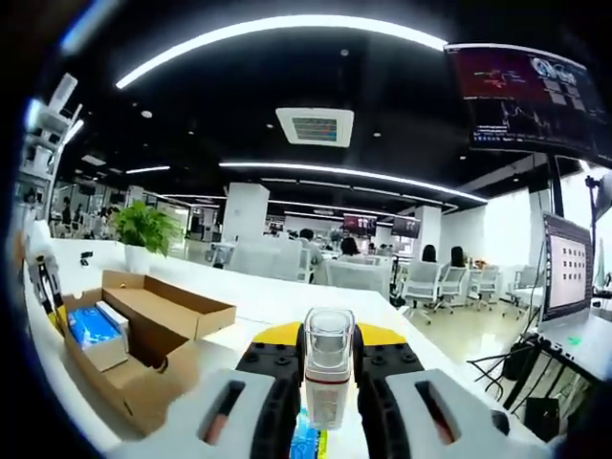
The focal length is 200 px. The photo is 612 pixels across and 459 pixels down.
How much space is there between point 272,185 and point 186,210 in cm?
252.4

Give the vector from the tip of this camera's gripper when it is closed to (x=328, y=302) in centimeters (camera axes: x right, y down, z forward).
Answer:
(1.4, 23.5, 68.1)

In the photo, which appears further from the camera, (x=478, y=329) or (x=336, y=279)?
(x=478, y=329)

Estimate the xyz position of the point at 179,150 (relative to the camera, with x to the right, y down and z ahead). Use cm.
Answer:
(-299.9, -173.4, 317.2)

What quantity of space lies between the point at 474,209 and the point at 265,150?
17.183 feet

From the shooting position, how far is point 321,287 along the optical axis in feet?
3.56

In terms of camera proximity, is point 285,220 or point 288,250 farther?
point 285,220

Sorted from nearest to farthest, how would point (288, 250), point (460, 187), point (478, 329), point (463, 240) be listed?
point (288, 250)
point (478, 329)
point (460, 187)
point (463, 240)

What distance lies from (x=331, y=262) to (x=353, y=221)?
2425 millimetres

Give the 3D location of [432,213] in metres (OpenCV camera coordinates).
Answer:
(2.863, -0.509, 4.672)

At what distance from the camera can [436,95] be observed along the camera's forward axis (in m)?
1.57

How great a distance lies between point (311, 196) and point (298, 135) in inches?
81.08

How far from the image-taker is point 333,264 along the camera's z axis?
4.228ft

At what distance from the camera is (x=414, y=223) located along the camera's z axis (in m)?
3.48

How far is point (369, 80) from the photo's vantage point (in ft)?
5.29

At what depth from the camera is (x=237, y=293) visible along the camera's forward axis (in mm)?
755

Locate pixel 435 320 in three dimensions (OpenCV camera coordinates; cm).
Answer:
(170.9, 132.3, 249.3)

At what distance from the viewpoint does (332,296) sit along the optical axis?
91.4 cm

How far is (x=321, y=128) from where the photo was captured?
8.067 feet

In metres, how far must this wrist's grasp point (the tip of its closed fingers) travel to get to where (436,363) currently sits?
0.40

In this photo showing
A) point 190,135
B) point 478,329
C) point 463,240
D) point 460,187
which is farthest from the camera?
point 463,240

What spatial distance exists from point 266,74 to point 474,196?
493.0 cm

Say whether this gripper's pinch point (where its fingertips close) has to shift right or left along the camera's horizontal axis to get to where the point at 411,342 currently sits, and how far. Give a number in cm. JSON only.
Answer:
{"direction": "right", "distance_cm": 23.4}

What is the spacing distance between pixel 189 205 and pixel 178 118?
2959 millimetres

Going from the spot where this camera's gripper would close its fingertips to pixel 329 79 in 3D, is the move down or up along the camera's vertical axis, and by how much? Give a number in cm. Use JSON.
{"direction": "up", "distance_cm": 167.0}

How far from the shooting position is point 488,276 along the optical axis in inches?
116.36

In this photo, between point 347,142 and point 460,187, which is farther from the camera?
point 460,187
